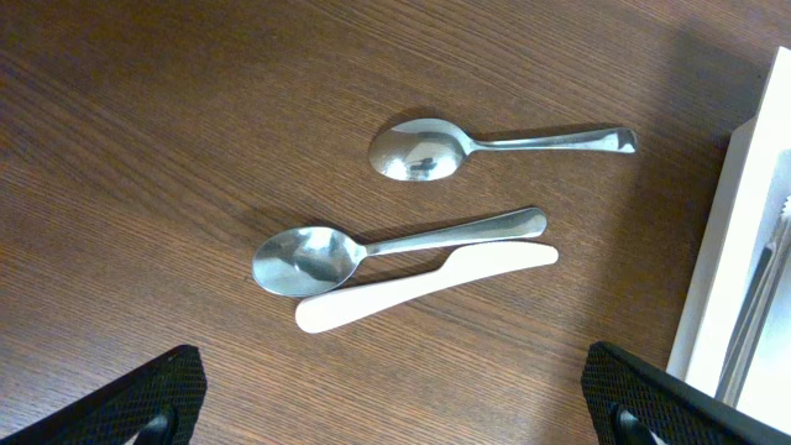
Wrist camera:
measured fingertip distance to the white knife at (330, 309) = 15.9 centimetres.
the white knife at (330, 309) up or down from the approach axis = Down.
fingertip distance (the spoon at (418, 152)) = 18.9 centimetres.
